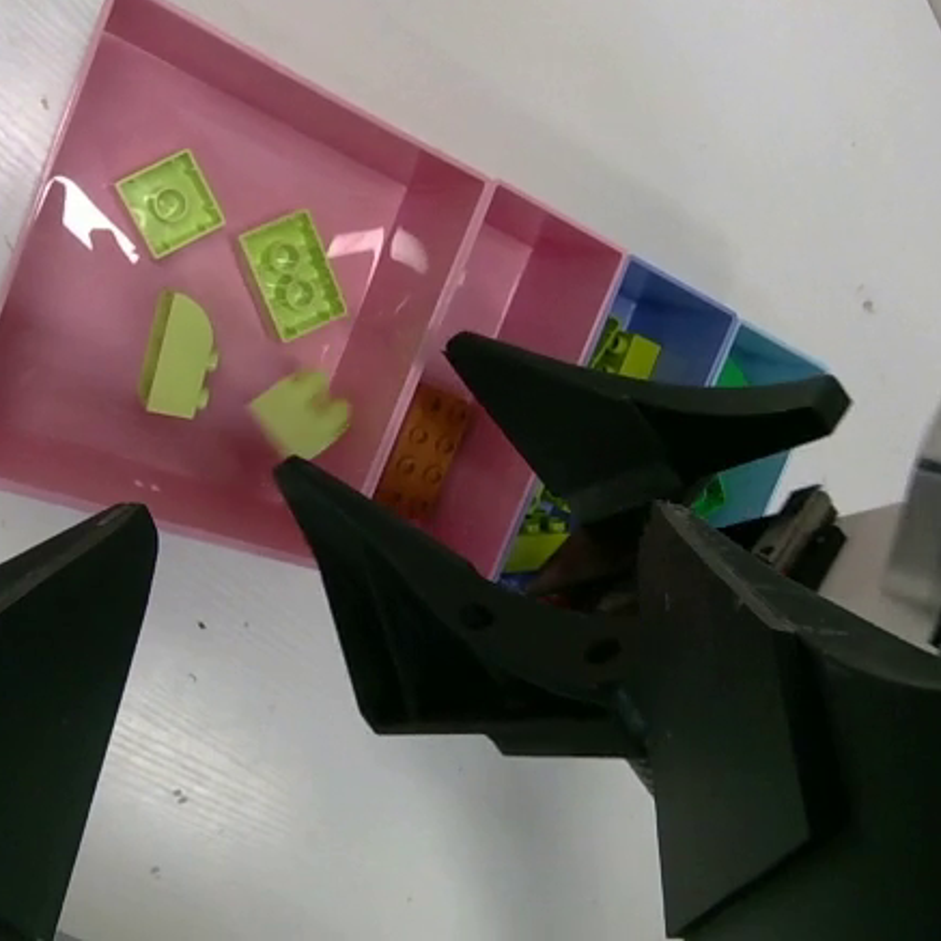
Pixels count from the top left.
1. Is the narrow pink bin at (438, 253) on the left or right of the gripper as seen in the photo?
right
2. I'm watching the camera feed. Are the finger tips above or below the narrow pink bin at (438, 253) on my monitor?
below
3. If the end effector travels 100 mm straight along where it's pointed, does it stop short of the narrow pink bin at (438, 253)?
yep
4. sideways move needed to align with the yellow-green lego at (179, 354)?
left by 80 mm
